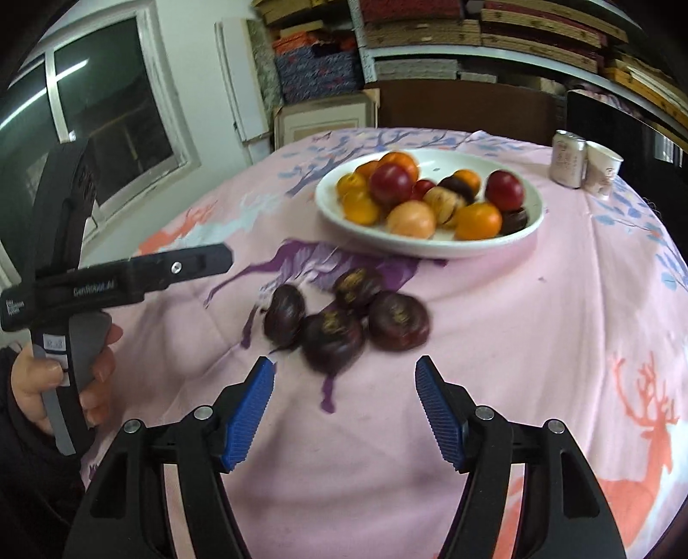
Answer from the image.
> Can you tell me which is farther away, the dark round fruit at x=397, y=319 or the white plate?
the white plate
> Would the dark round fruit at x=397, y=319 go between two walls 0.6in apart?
no
